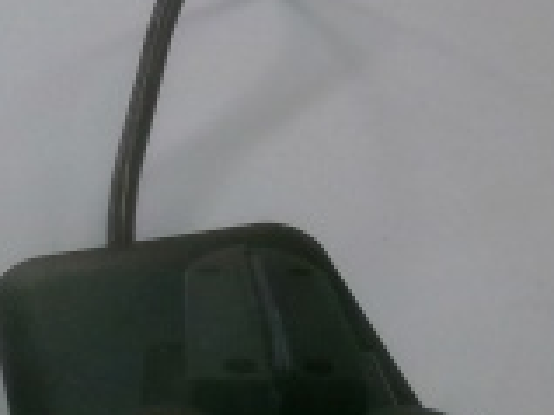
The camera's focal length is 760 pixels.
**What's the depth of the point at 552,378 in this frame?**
201 mm

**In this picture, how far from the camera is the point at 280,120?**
277 mm

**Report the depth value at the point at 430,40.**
339 mm

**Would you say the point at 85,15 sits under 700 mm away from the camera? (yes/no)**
Yes

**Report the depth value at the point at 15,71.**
278 mm

